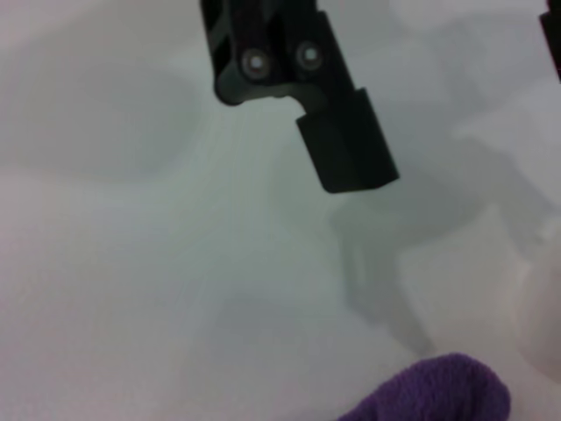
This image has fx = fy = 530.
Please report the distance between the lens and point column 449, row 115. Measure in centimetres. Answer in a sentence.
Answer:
Point column 449, row 115 is at a depth of 28cm.
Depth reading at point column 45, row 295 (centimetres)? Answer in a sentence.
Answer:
The range from the camera to point column 45, row 295 is 23cm.
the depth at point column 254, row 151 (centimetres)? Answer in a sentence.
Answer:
By my estimate, point column 254, row 151 is 27cm from the camera.
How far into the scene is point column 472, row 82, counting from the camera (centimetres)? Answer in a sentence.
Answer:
The distance from the camera to point column 472, row 82 is 29cm.
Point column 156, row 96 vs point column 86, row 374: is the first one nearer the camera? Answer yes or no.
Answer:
No.
